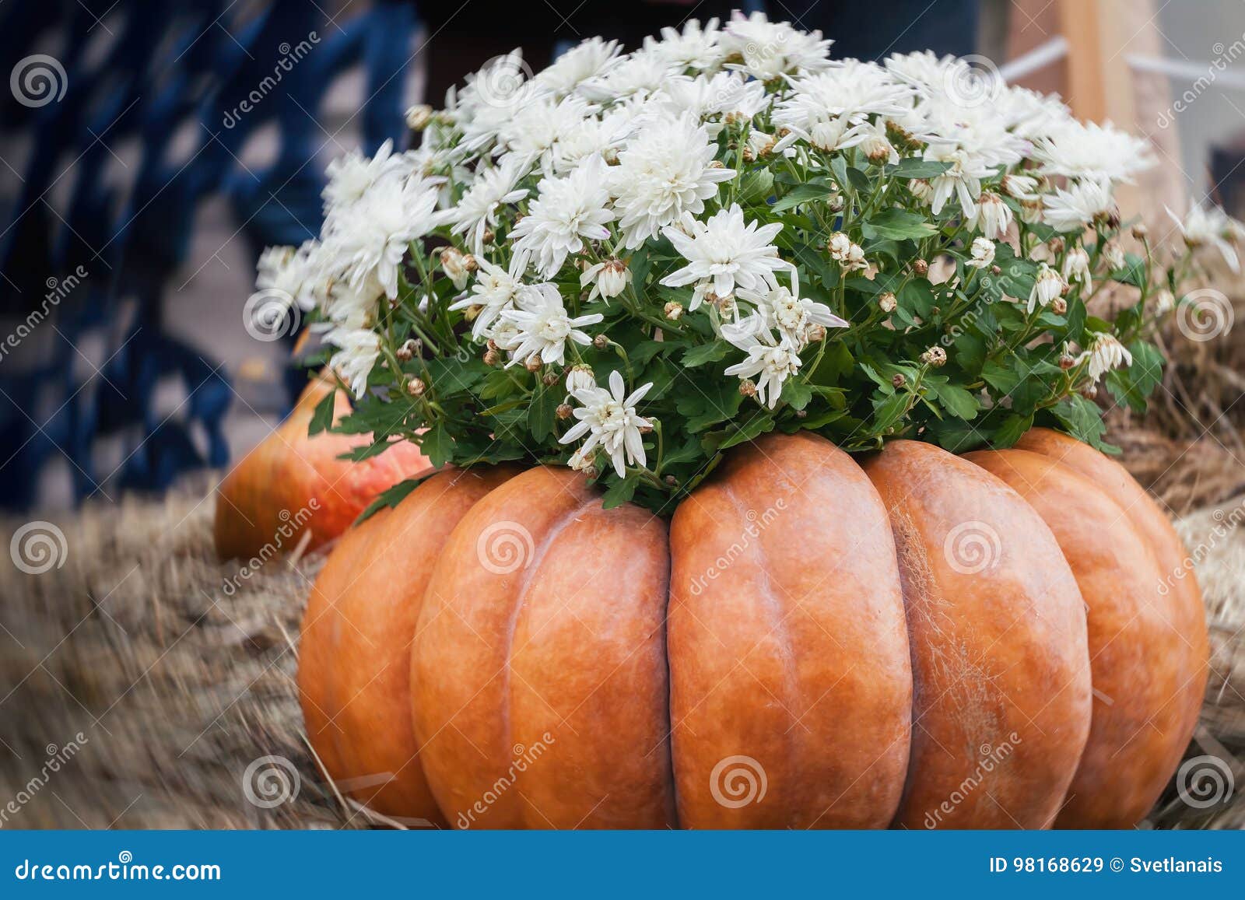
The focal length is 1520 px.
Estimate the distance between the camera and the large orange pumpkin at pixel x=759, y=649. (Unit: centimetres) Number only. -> 55.7
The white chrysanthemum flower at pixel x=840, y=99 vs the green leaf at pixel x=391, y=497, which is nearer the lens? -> white chrysanthemum flower
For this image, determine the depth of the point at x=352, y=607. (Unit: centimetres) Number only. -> 65.5
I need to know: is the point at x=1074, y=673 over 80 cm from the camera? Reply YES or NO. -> NO
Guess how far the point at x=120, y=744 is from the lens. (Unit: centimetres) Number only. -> 77.7
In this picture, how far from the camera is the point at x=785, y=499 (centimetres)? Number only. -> 57.5
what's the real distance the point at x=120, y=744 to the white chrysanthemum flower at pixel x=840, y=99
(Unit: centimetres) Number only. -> 48.5
